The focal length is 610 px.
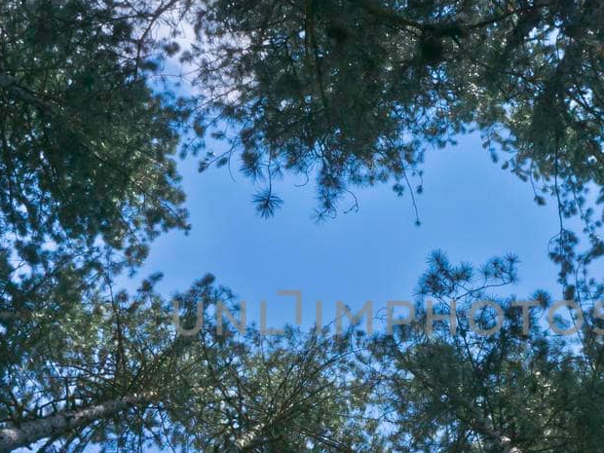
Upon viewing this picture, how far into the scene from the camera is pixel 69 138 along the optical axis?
7347 millimetres

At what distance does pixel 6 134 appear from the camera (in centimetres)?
773

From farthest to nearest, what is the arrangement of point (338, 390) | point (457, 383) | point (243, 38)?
point (338, 390) > point (243, 38) > point (457, 383)

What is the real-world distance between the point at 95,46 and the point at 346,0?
8.80ft

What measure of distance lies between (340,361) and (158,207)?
3.52 meters

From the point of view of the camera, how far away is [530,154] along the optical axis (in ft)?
26.7

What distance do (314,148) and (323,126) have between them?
0.33 metres

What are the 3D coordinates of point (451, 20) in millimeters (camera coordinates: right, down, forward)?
(1656, -2130, 6638)

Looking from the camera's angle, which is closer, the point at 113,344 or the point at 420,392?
the point at 420,392

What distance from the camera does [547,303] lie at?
19.1ft

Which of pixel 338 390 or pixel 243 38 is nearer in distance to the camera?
pixel 243 38

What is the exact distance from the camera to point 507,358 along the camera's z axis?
6232mm

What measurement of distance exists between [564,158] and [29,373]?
276 inches

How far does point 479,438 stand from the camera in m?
7.08

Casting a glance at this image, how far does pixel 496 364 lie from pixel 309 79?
3.67 m

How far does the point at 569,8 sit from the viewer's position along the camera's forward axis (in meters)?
5.78

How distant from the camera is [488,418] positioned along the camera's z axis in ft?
22.3

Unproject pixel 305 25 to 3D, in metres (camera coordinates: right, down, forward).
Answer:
(0.12, -1.90, 6.32)

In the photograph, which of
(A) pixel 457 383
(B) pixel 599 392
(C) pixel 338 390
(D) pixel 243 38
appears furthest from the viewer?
(C) pixel 338 390

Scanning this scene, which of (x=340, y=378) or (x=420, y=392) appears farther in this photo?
(x=340, y=378)

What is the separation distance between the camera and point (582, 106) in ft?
21.4

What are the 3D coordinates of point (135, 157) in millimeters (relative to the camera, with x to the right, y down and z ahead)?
(-1957, -781, 8195)

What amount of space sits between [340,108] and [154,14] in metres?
2.16
